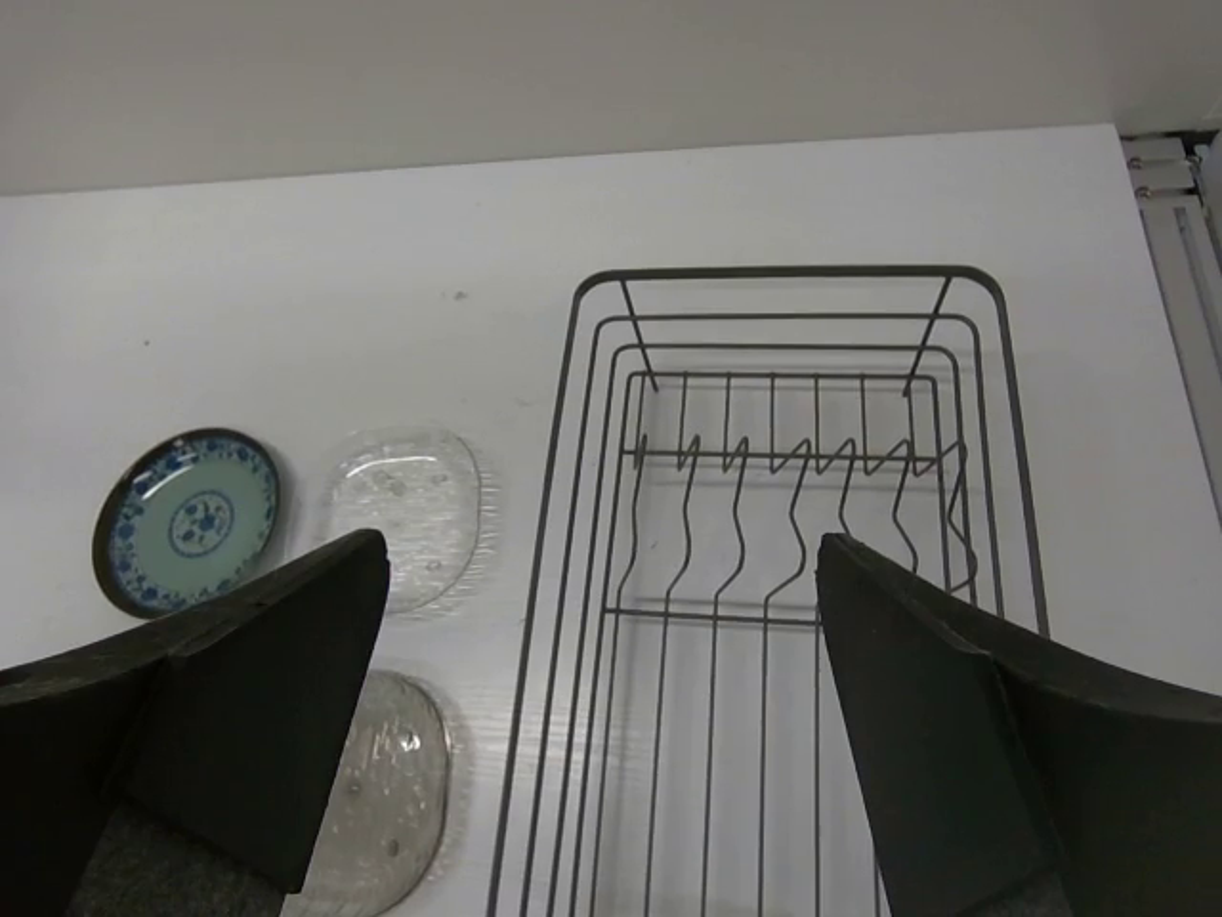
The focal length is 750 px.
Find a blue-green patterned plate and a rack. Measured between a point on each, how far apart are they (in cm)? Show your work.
Blue-green patterned plate: pixel (188, 516), depth ≈ 56.7 cm
Rack: pixel (749, 411), depth ≈ 53.5 cm
Difference across the image ≈ 42.9 cm
Depth difference = 56.7 - 53.5 = 3.2 cm
Total distance = sqrt(difference across the image^2 + depth difference^2) = sqrt(42.9^2 + 3.2^2) = 43.0 cm
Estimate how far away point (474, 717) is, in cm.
47.8
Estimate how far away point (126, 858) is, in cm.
7.5
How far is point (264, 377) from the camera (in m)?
0.613
